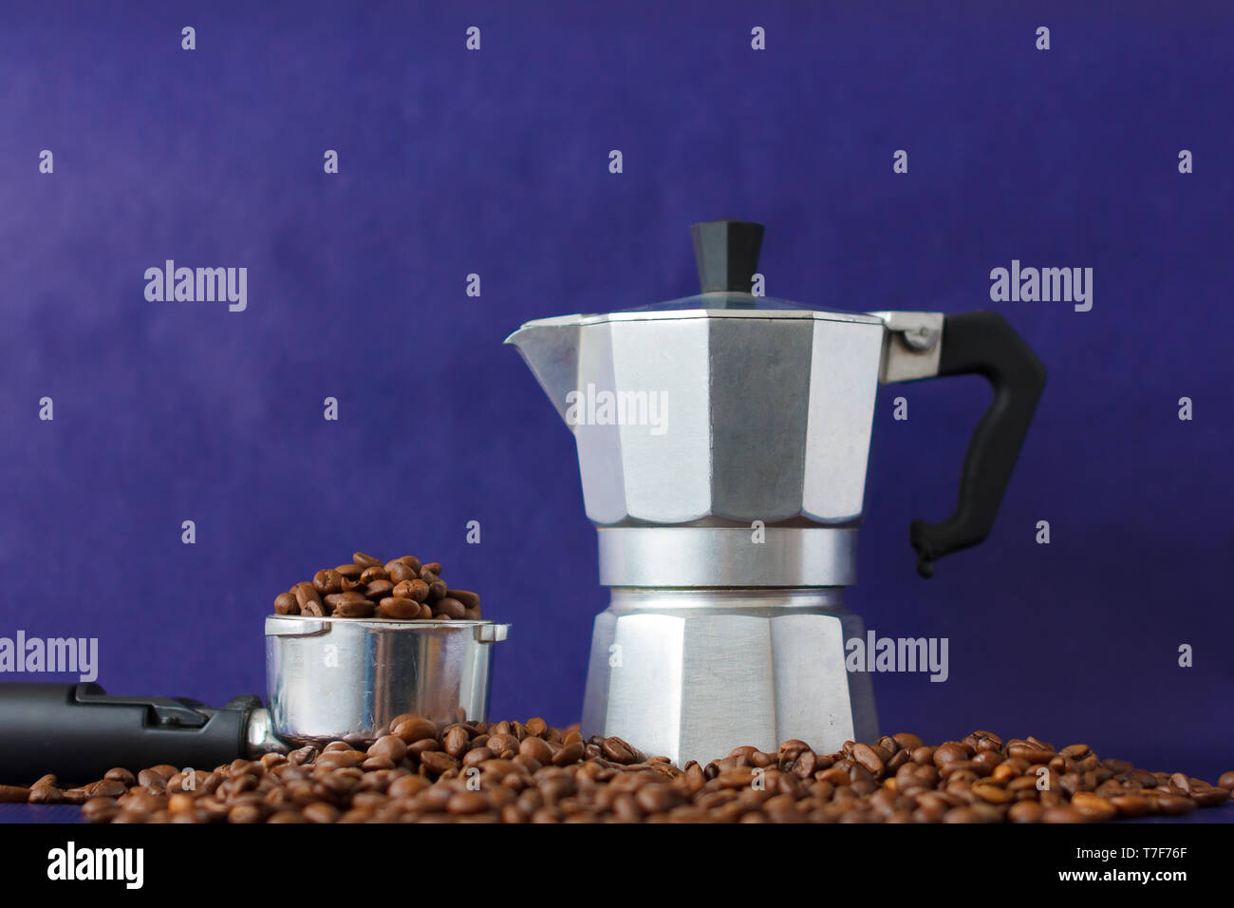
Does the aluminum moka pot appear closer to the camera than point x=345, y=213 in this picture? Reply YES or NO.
YES
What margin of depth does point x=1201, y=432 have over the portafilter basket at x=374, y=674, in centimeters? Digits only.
16.3
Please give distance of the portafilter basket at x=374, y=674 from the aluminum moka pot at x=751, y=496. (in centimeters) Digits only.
12.5
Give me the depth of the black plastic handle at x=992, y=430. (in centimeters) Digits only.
61.0
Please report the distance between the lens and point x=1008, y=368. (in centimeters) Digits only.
60.9
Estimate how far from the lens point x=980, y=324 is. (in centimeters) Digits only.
61.0
